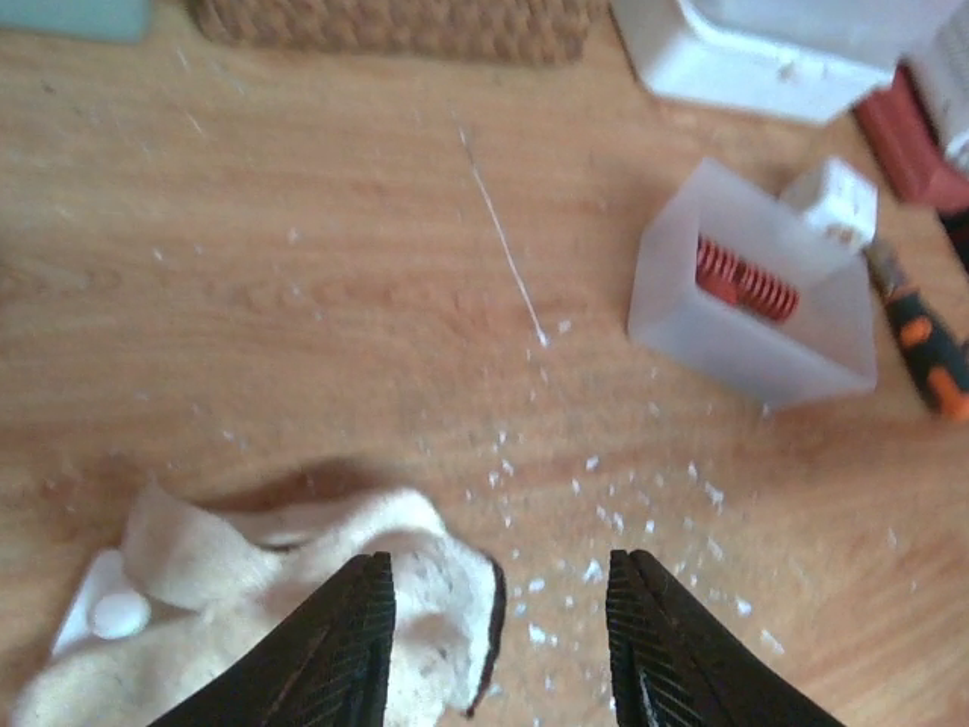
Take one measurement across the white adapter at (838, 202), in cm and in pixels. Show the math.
Actual size ≈ 7.4 cm
Edge pixels: (805, 173), (874, 235)
Apparent size = sqrt((874 - 805)^2 + (235 - 173)^2) = 93 px
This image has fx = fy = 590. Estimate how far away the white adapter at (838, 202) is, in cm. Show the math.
Distance = focal length * actual size / apparent size = 590 * 7.4 / 93 = 46.9 cm
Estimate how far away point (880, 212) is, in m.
0.59
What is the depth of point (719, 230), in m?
0.41
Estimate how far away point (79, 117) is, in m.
0.28
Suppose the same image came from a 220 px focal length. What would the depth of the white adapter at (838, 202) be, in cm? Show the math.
Distance = focal length * actual size / apparent size = 220 * 7.4 / 93 = 17.5 cm
